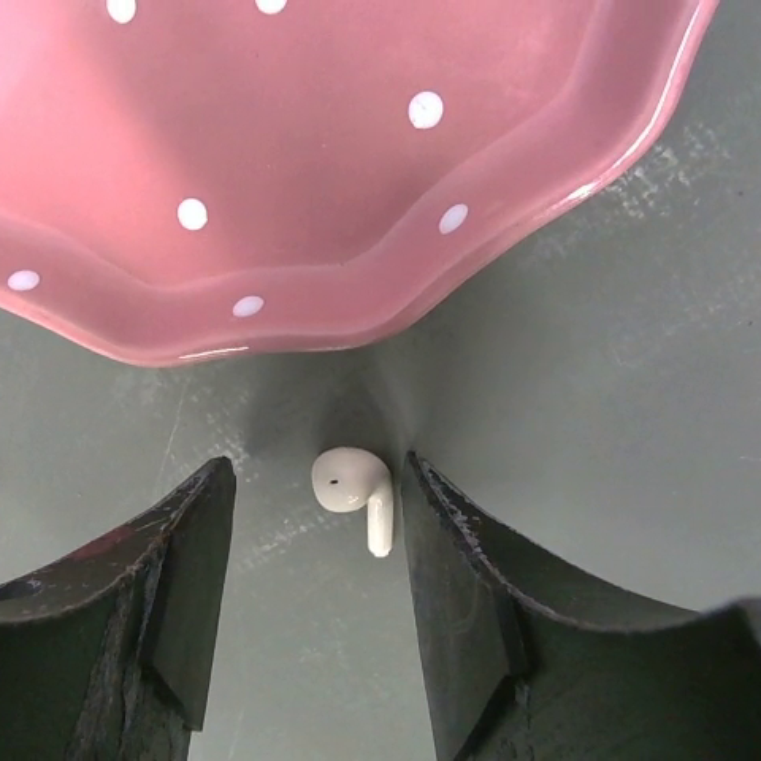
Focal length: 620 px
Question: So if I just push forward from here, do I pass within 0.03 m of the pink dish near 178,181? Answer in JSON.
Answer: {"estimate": false}

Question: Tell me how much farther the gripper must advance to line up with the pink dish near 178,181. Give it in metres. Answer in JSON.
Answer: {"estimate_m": 0.034}

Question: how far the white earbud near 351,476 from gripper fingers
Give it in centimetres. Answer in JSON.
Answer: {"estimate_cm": 0.8}

